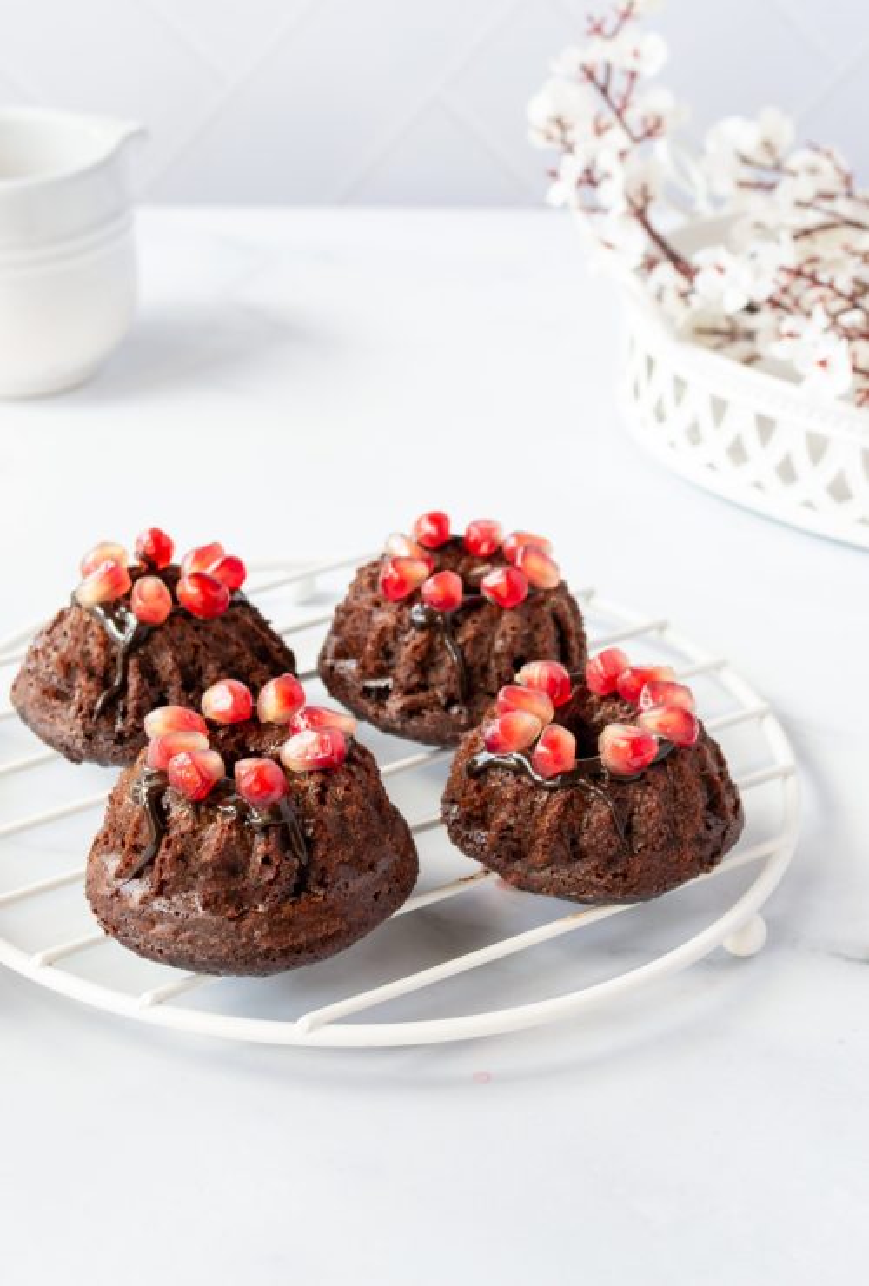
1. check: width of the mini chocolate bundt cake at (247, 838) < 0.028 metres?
no
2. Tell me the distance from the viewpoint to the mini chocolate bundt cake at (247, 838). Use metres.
0.599 metres
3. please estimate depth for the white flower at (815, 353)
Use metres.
0.762 metres
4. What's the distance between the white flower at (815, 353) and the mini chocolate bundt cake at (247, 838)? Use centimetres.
25.5 centimetres
